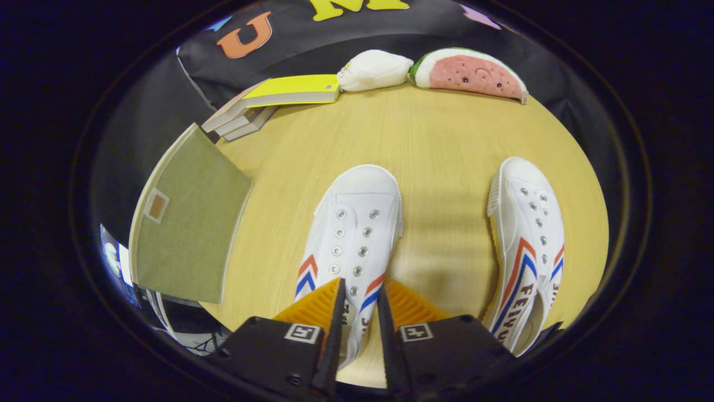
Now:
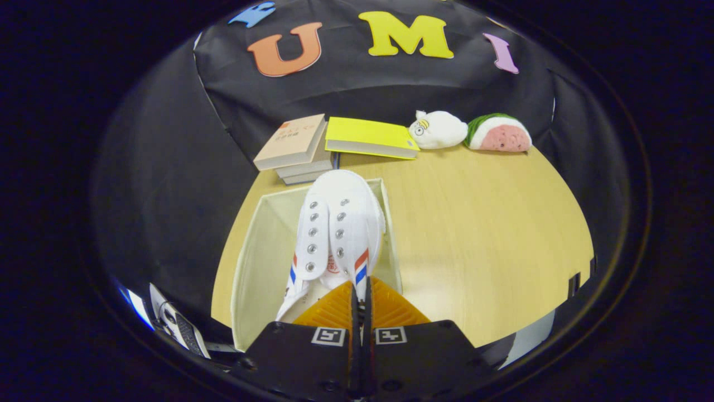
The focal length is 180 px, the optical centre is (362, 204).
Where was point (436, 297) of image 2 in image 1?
hidden
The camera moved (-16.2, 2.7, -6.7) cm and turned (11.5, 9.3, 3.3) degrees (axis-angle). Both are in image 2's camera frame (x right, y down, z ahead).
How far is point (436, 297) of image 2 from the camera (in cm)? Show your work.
Match in image 1: hidden, so can't triangulate
Estimated depth ≈ 18.2 cm
